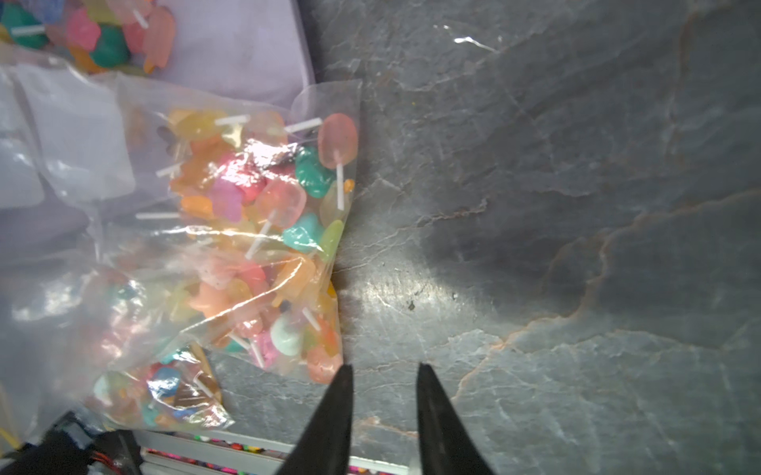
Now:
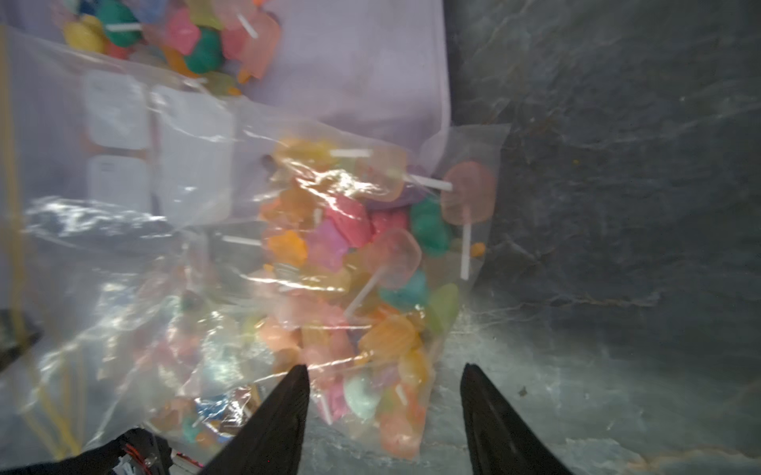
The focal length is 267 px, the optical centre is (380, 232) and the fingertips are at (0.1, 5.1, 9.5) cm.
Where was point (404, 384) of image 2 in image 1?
[315, 313]
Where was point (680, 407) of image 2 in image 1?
[516, 289]
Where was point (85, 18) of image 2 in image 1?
out of view
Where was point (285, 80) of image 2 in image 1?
[187, 66]
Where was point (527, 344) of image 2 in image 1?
[407, 264]
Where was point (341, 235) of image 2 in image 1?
[239, 190]
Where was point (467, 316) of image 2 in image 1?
[361, 251]
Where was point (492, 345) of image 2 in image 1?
[383, 271]
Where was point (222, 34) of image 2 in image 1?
[124, 30]
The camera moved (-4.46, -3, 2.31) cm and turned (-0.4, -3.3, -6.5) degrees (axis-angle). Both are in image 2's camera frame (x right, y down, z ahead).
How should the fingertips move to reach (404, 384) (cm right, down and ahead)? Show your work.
In image 1: (315, 313)
Lens distortion: small
Without the rotation = (315, 313) rotated by (0.4, 3.3, 6.5) degrees = (323, 303)
Shift in x = 323 - 404 = -81 px
Pixels from centre = 323 - 380 = -57 px
Depth = (focal length * move right - pixels from centre * move ahead) / shift = (267 * (-4.46) - (-57) * 2.31) / (-81) = (-1190.82 - (-131.67)) / (-81) = -1059.15 / (-81) = 13.1 cm
Right of the camera: about 1.2 cm
Down from the camera: about 7.0 cm
Offset = (right, down, depth) - fingertips = (1.2, 7.0, 13.1) - (0.1, 5.1, 9.5) = (1.1, 1.9, 3.6) cm
If I closed now, would that point be between the fingertips? no
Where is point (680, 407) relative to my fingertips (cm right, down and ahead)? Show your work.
In image 1: (516, 289)
Lens distortion: small
Without the rotation = (516, 289) rotated by (0.4, 3.3, 6.5) degrees = (528, 305)
Shift in x = 528 - 680 = -152 px
Pixels from centre = 528 - 380 = 148 px
Depth = (focal length * move right - pixels from centre * move ahead) / shift = (267 * (-4.46) - 148 * 2.31) / (-152) = (-1190.82 - 341.88) / (-152) = -1532.7 / (-152) = 10.1 cm
Right of the camera: about 11.4 cm
Down from the camera: about 6.2 cm
Offset = (right, down, depth) - fingertips = (11.4, 6.2, 10.1) - (0.1, 5.1, 9.5) = (11.3, 1.1, 0.6) cm
If I closed now, would that point be between the fingertips? no
